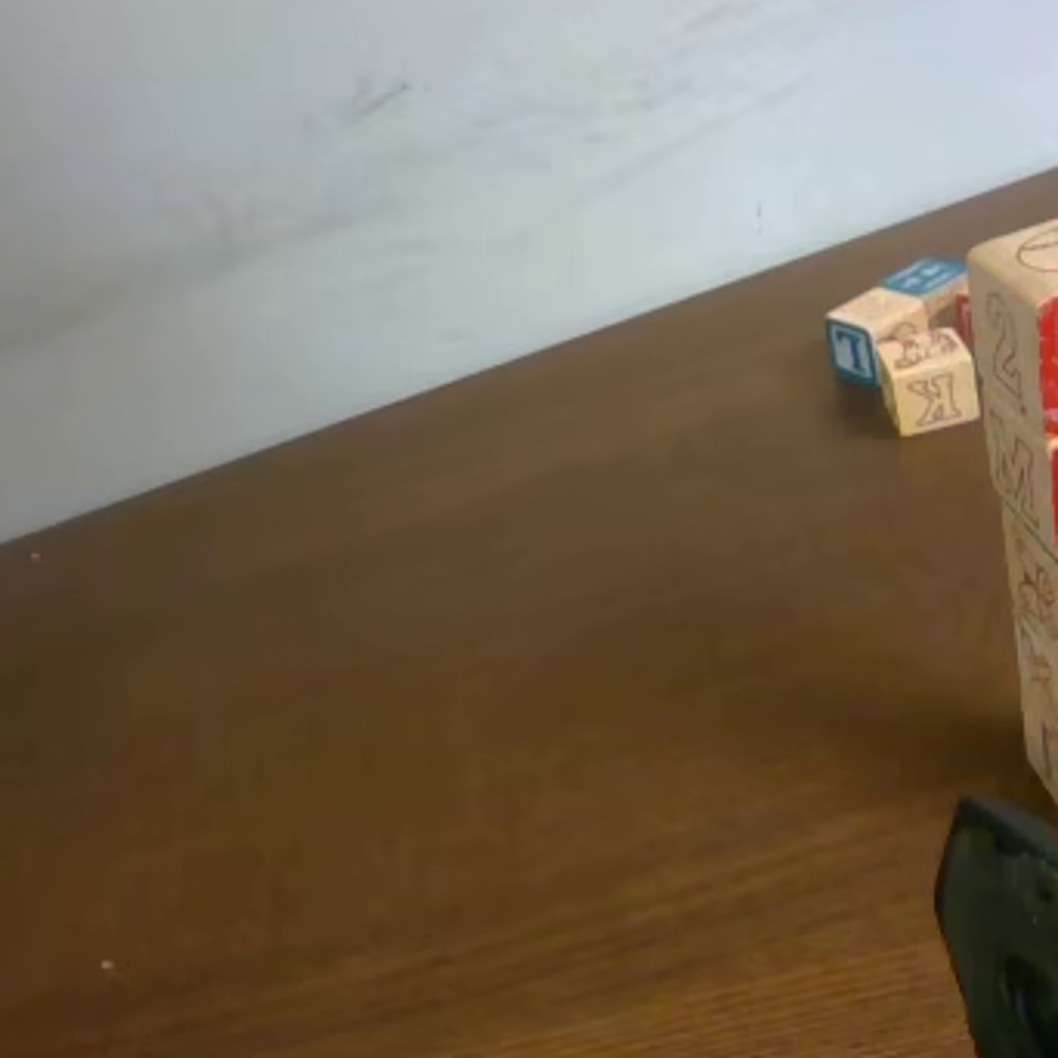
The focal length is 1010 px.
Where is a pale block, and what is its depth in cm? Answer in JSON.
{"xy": [923, 360], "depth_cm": 39.5}
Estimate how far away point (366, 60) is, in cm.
55.0
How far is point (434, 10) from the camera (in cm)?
53.7
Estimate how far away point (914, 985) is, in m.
0.231
